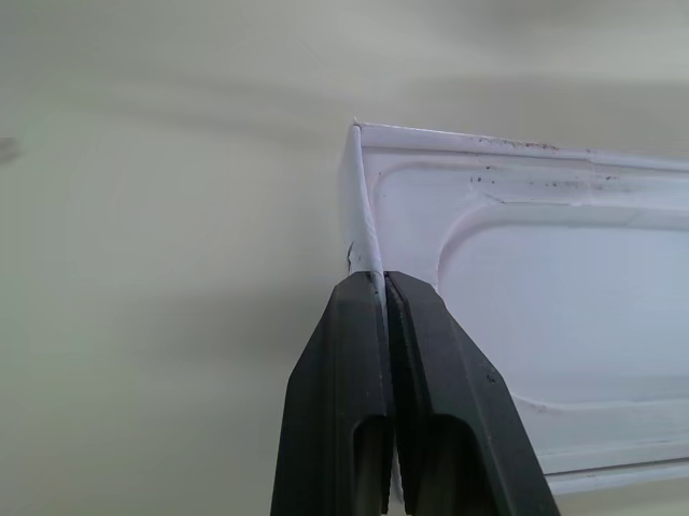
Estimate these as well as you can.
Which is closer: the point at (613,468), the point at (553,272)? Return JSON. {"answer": "point at (613,468)"}
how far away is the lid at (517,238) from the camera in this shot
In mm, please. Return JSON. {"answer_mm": 123}
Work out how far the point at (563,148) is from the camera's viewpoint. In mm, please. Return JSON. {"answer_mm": 128}
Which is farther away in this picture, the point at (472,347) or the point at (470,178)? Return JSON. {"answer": "point at (470,178)"}
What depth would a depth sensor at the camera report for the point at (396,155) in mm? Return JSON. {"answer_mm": 116}
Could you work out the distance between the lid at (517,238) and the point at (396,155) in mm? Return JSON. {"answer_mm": 43}
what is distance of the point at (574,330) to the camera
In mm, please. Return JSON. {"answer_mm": 113}
